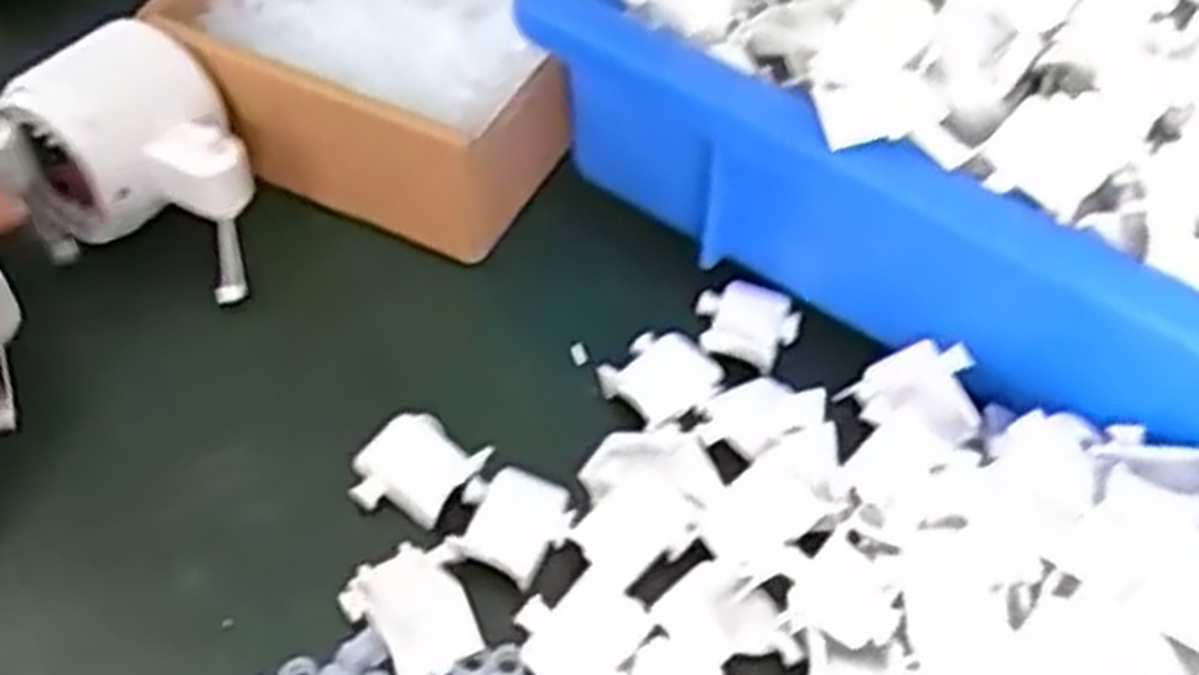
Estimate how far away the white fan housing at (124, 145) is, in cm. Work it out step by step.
Edge pixels: (93, 30), (230, 304)
True size ≈ 9.7 cm
Apparent size = √((230 - 93)² + (304 - 30)²) = 306 px
Focal length ≈ 1250 px
Distance = focal length × true size / apparent size = 1250 × 9.7 / 306 = 39.6 cm
